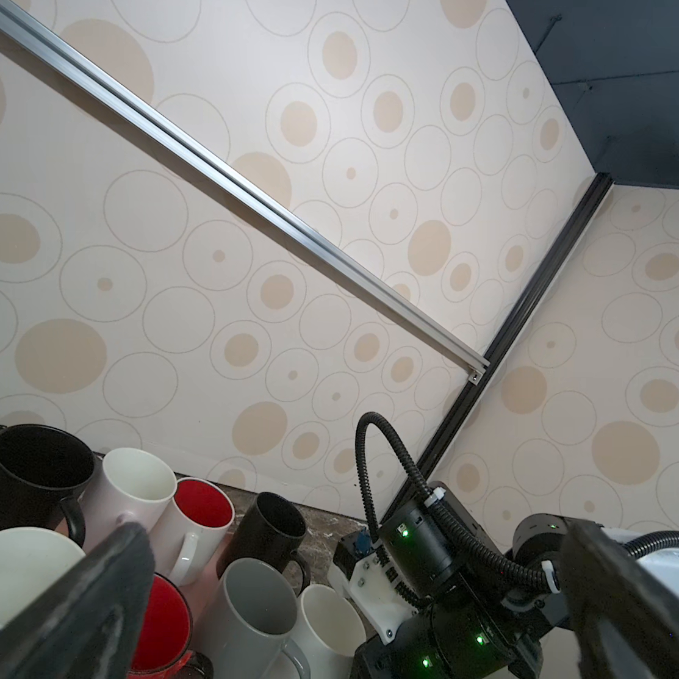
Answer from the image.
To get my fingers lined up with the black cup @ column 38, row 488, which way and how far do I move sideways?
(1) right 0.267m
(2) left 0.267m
2
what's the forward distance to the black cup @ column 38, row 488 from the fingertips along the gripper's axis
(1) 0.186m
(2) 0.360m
1
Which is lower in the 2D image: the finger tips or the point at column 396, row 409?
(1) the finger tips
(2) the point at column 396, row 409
1
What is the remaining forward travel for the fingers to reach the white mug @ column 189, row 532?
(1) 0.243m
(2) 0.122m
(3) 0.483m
1
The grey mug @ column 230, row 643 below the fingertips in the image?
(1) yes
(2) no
1
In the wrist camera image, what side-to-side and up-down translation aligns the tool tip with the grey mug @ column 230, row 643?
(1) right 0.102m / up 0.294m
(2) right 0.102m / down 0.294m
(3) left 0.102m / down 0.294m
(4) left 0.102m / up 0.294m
3
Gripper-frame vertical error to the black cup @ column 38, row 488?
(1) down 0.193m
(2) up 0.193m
1
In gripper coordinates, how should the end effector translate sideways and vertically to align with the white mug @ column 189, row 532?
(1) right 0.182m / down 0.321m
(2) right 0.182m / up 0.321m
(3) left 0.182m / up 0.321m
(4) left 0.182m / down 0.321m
4
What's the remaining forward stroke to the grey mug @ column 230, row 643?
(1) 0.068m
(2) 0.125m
2
